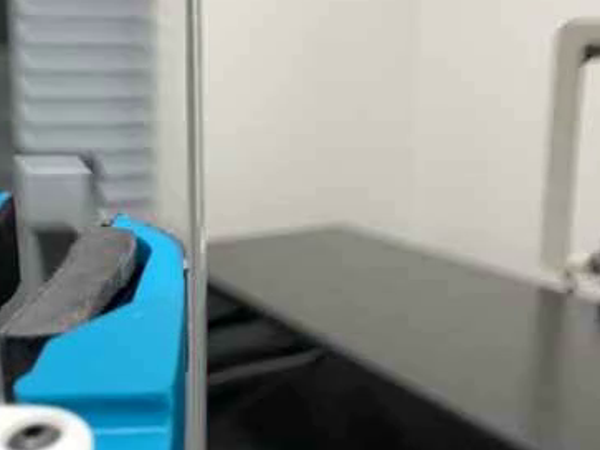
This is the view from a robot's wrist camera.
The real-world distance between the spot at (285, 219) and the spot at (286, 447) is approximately 34.4 centimetres.
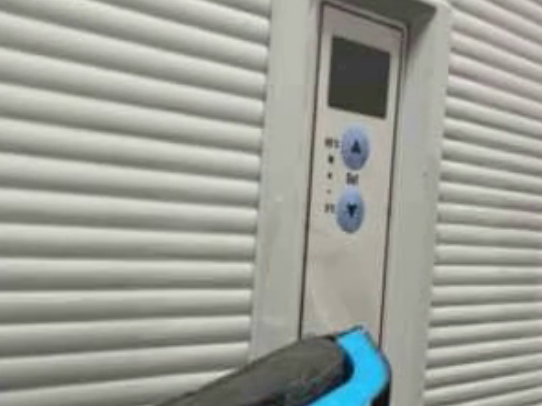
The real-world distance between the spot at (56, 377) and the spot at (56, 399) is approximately 0.5 centimetres.
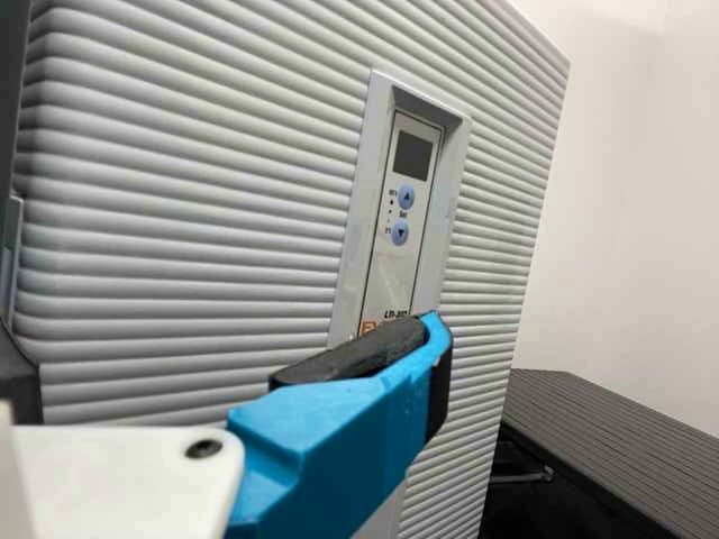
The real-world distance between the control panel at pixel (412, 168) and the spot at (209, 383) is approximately 14.5 centimetres.
